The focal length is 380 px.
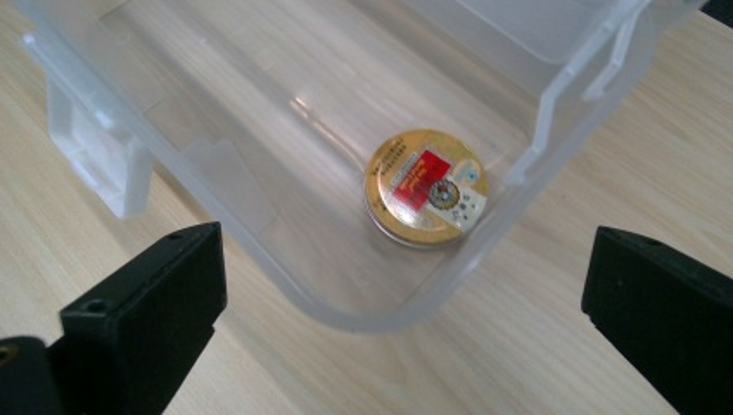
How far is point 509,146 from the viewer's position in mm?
254

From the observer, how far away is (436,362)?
0.679ft

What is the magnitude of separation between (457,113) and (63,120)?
23.0cm

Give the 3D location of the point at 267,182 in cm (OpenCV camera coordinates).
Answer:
(-6.3, -1.7, 24.0)

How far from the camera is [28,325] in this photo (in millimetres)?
207

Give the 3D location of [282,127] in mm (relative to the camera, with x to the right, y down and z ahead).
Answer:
(-56, -55, 254)

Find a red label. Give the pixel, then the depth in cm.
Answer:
[426, 187], 21.4 cm

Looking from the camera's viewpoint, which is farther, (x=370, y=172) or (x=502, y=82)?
(x=502, y=82)

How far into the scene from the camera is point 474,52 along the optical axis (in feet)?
0.92

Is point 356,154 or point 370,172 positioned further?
point 356,154

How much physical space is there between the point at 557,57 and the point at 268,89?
0.706 ft

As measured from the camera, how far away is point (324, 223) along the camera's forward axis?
0.762 feet

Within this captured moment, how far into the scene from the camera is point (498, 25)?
28.8 centimetres

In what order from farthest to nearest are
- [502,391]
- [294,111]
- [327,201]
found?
[294,111]
[327,201]
[502,391]

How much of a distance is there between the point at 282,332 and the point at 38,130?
0.701ft

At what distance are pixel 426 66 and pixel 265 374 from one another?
0.751 ft

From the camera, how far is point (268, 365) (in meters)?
0.20

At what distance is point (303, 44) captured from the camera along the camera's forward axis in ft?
0.91
